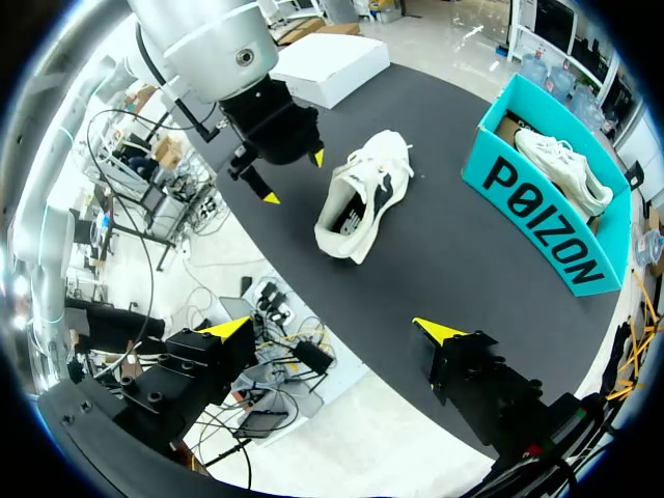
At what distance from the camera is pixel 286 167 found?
1.714ft

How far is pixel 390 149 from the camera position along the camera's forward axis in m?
0.38

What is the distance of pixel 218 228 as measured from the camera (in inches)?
61.99

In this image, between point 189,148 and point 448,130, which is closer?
point 448,130

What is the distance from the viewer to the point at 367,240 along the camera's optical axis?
1.314 feet

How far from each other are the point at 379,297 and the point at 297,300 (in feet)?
2.63

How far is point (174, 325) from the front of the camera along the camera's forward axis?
154.1 centimetres

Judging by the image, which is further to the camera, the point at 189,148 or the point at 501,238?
the point at 189,148

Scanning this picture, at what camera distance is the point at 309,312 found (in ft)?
3.55

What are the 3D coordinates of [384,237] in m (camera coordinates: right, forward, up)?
(0.096, 0.410, 0.015)

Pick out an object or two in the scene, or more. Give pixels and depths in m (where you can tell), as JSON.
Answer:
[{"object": "shoe", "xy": [363, 198], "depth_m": 0.328}, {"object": "teal shoebox", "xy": [550, 218]}]

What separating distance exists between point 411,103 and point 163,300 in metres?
2.43

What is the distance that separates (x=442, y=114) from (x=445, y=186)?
21.7 centimetres

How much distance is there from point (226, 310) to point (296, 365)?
464 millimetres

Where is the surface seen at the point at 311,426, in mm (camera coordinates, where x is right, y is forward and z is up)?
(-139, 1025, -1144)

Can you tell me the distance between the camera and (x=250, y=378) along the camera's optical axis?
0.90m

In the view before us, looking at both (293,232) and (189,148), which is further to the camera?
(189,148)

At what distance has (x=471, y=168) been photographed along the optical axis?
33.5cm
